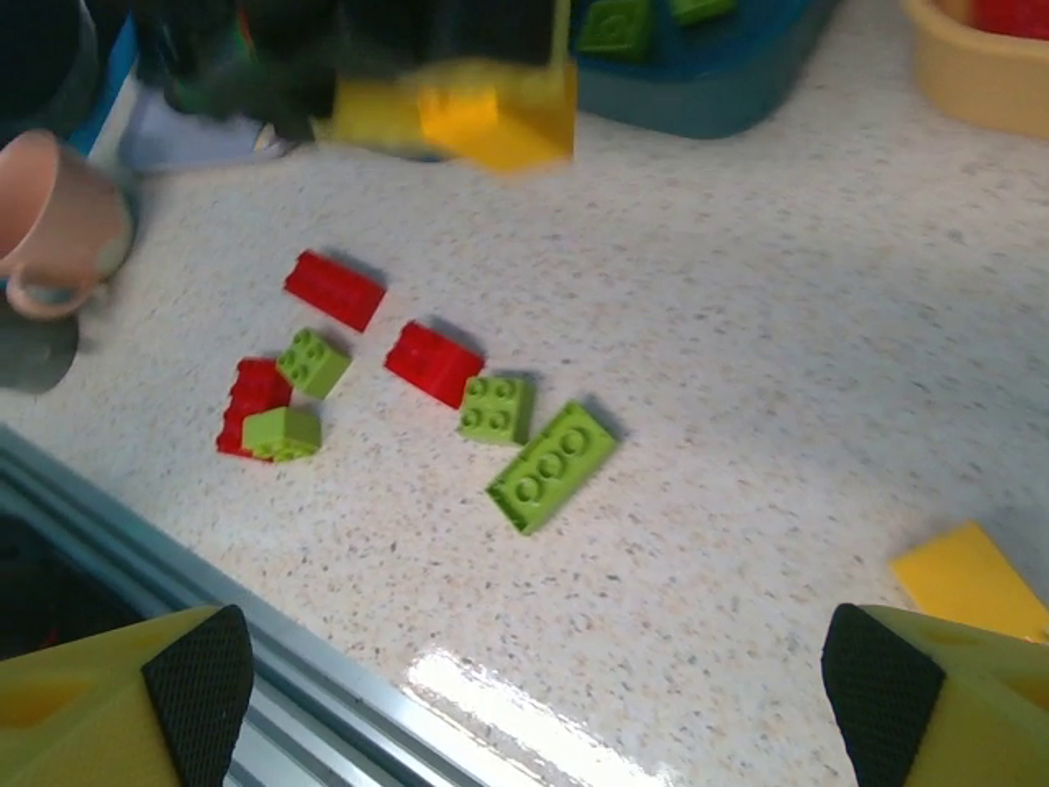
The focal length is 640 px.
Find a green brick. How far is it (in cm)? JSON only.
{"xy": [574, 446], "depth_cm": 31.1}
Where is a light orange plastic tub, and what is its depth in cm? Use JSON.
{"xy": [985, 81], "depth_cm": 24.1}
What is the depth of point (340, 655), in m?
0.350
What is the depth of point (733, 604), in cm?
27.1
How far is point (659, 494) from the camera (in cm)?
29.6
